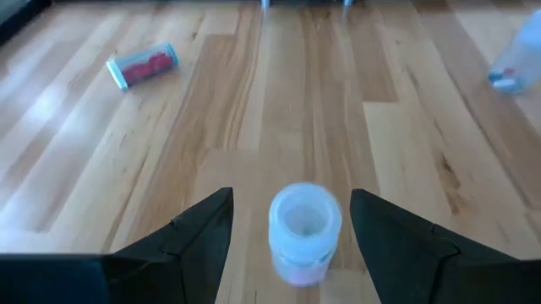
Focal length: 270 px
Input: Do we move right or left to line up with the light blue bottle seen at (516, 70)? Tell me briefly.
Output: Right!
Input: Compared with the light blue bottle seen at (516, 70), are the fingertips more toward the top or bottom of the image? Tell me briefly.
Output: The fingertips are nearer the bottom of the image than the light blue bottle seen at (516, 70).
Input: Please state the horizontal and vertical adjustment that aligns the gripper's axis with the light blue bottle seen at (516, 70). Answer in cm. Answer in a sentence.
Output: Move the gripper 20.0 centimetres right and 4.4 centimetres up.
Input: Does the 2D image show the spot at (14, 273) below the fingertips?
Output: Yes.
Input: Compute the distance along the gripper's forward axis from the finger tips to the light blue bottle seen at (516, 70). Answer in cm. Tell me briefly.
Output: 15.0 centimetres in the pointing direction.
